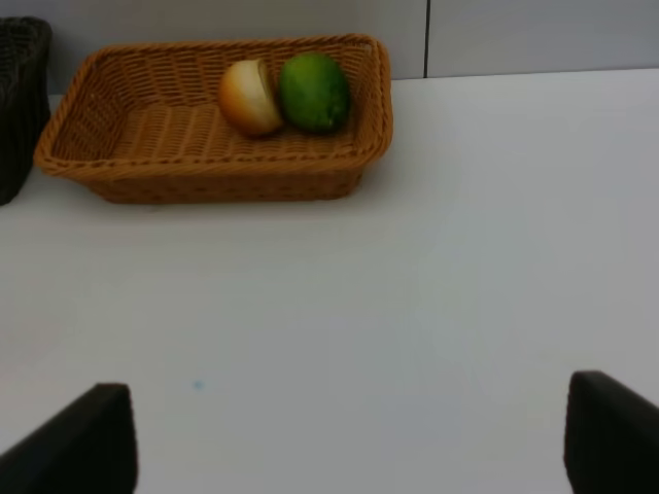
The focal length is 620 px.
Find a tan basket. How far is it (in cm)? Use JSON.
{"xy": [138, 131], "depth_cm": 58.5}
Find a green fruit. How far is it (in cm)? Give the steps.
Pixel: (314, 87)
Edges: (314, 53), (314, 131)
Span in the image = 131 - 53 = 78 px
Physical span ≈ 6.7 cm
Distance = focal length * physical span / span in the image = 620 * 6.7 / 78 = 53.3 cm
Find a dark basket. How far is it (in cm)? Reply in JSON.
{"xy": [26, 36], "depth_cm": 56.5}
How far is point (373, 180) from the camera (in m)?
0.53
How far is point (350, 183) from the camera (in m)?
0.49
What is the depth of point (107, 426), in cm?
11.1
